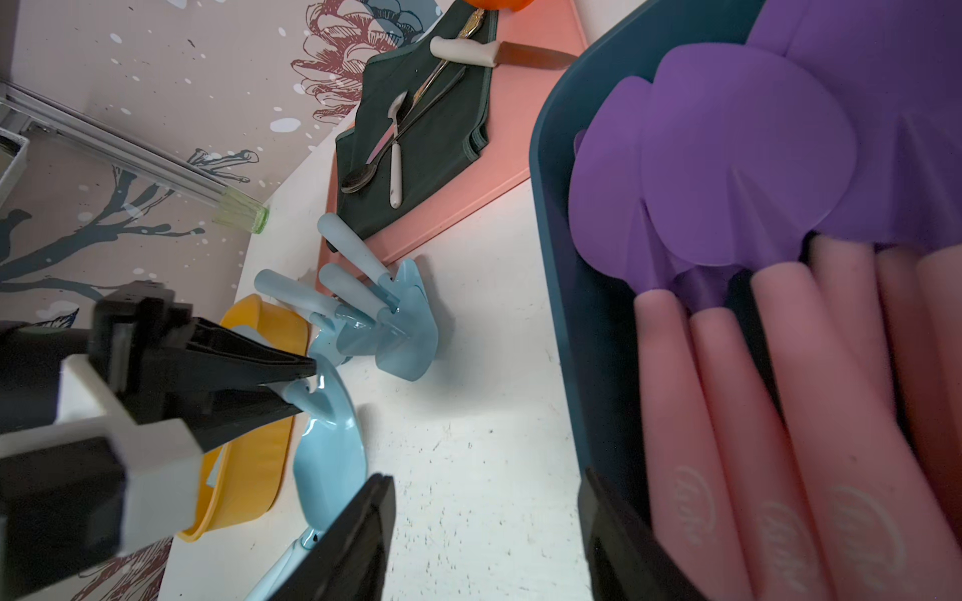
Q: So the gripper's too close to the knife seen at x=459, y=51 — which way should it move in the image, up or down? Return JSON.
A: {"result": "down"}
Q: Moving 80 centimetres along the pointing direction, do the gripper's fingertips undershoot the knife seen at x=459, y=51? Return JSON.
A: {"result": false}
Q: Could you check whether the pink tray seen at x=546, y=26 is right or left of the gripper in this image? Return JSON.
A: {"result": "right"}
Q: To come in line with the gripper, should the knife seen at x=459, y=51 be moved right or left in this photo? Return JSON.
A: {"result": "right"}
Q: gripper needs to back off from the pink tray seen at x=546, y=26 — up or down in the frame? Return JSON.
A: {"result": "down"}
